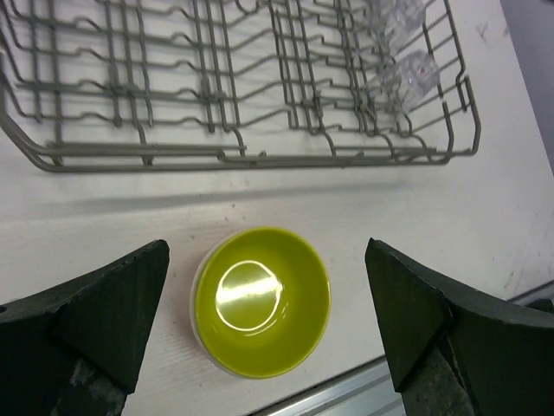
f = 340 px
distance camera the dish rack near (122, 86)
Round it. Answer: 30 centimeters
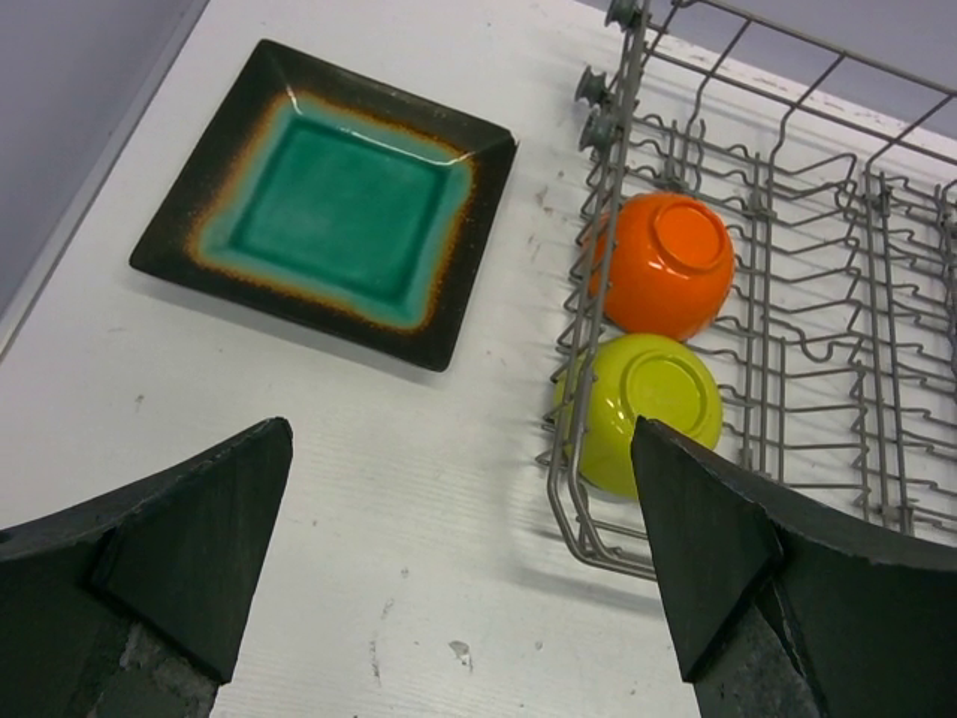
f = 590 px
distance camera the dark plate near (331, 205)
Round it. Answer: 41 centimeters
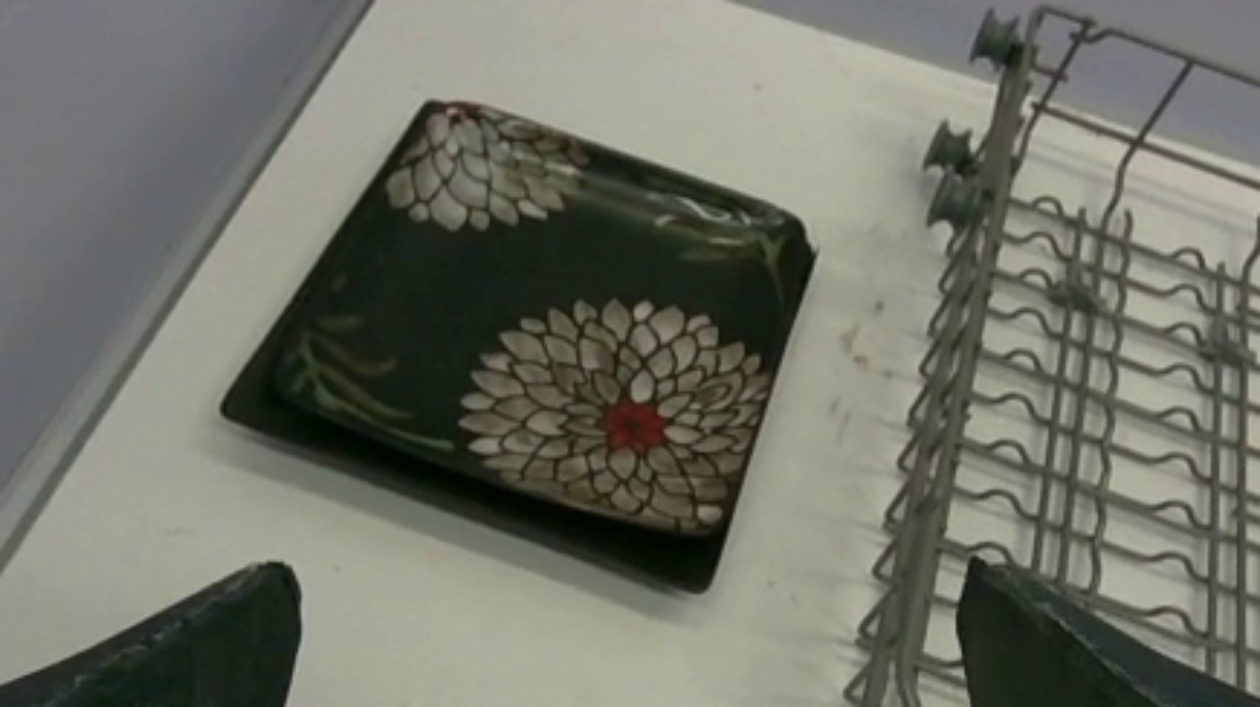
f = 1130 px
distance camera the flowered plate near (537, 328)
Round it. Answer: 50 centimeters
